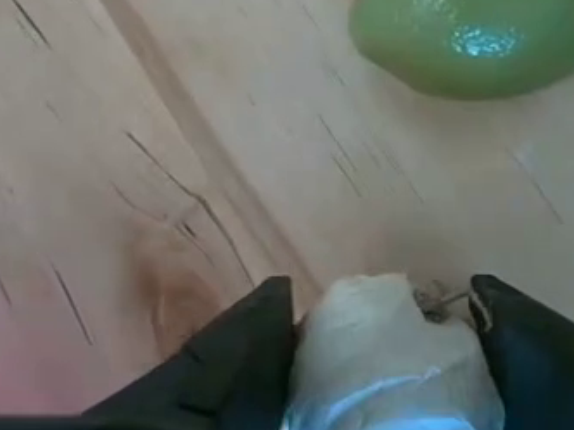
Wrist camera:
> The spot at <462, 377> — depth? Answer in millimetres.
around 85 millimetres
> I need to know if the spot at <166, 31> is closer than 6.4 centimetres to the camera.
no
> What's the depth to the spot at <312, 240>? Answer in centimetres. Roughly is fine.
around 12 centimetres
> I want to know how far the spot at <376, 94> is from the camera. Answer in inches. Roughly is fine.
around 5 inches
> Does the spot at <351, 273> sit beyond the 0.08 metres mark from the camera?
yes
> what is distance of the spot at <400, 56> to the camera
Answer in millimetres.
around 97 millimetres
